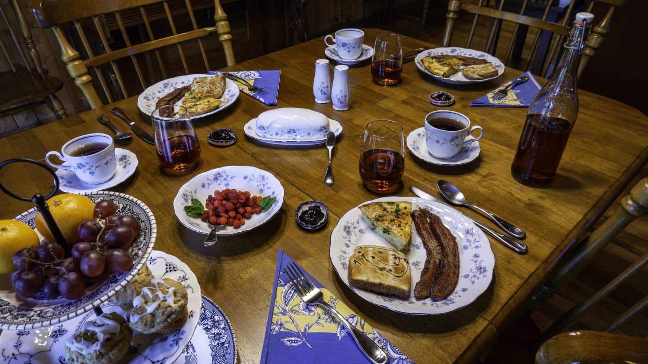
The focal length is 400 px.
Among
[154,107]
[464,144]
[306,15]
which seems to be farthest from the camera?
[306,15]

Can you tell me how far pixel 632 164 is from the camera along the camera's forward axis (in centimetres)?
108

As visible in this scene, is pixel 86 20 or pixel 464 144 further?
pixel 86 20

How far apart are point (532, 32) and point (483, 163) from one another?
479 cm

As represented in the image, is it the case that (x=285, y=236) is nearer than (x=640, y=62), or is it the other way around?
(x=285, y=236)

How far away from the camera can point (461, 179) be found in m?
1.04

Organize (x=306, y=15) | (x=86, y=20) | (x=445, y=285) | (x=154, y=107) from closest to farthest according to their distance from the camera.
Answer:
1. (x=445, y=285)
2. (x=154, y=107)
3. (x=86, y=20)
4. (x=306, y=15)

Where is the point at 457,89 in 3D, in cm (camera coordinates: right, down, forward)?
(49, -34, 145)

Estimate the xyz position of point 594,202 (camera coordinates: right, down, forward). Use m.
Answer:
(0.65, 0.05, 0.96)

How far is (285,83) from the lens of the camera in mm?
1495

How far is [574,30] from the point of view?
841 mm

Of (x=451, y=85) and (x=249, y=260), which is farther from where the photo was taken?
(x=451, y=85)

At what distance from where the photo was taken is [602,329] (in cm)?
101

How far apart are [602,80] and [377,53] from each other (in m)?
2.47

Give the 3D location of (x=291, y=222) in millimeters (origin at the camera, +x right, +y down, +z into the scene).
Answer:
(-75, 94, 919)

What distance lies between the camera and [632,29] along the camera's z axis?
8.91ft

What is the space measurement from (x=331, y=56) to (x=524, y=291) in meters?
1.19

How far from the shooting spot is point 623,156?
3.61ft

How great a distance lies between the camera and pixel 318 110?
1321 millimetres

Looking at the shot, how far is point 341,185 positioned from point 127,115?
78cm

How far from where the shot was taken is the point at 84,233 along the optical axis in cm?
50

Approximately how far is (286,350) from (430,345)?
242 millimetres

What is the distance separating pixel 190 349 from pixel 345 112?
35.3 inches
